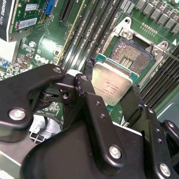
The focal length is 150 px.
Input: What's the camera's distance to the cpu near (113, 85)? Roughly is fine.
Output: about 15 centimetres
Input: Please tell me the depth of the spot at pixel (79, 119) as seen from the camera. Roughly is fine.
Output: about 9 centimetres
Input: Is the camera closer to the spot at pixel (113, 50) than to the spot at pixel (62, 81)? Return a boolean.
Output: false
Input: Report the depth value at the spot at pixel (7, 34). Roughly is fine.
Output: about 12 centimetres
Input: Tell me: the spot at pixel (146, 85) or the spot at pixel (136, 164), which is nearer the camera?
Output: the spot at pixel (136, 164)
